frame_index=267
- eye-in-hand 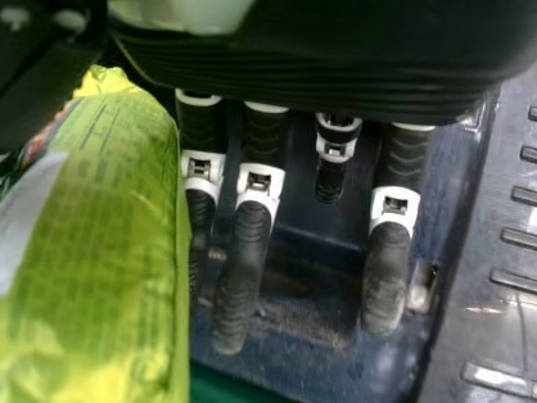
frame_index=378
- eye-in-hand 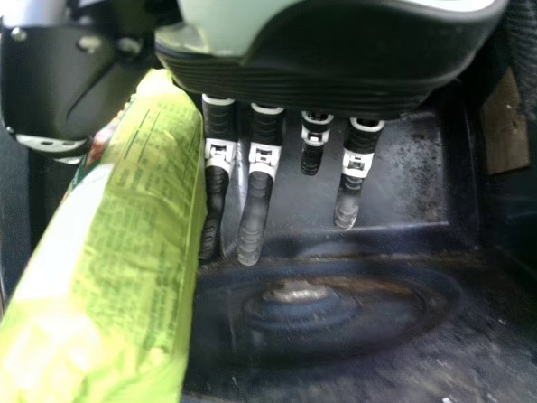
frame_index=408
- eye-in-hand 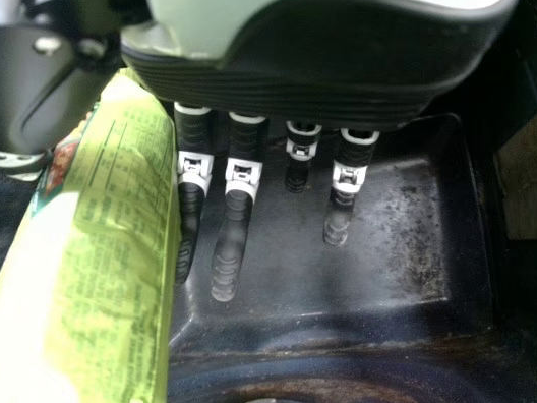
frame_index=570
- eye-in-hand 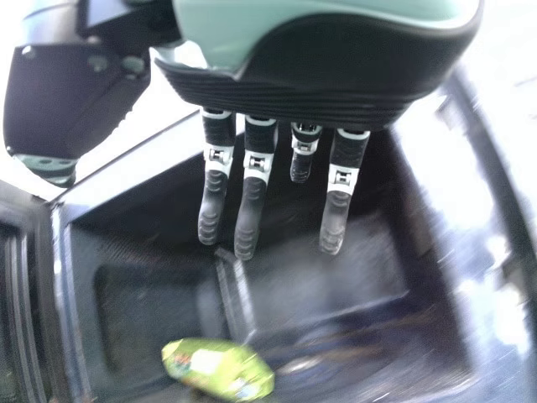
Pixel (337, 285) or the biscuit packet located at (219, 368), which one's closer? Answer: the biscuit packet located at (219, 368)
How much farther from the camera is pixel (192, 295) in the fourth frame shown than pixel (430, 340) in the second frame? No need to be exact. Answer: 29 centimeters
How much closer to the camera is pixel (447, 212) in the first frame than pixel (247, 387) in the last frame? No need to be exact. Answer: 4 centimeters
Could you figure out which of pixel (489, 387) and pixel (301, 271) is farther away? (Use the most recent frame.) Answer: pixel (301, 271)
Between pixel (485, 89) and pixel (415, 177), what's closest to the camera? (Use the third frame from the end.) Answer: pixel (485, 89)
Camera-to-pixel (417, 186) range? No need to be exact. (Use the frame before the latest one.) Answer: approx. 31 centimeters
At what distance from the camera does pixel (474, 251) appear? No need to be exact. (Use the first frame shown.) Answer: approx. 18 centimeters
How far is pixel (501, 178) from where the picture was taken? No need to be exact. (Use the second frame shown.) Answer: approx. 20 centimeters
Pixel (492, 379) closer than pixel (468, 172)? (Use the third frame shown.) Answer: yes
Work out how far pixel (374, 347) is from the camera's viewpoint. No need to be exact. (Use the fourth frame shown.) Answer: approx. 32 centimeters
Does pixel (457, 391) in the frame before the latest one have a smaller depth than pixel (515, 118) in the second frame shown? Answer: no
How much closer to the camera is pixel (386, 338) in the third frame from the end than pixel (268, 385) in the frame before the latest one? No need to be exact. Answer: 10 centimeters
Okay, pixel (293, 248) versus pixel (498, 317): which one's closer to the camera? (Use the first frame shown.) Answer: pixel (498, 317)
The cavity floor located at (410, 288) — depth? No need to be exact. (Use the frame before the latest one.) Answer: approx. 31 centimeters
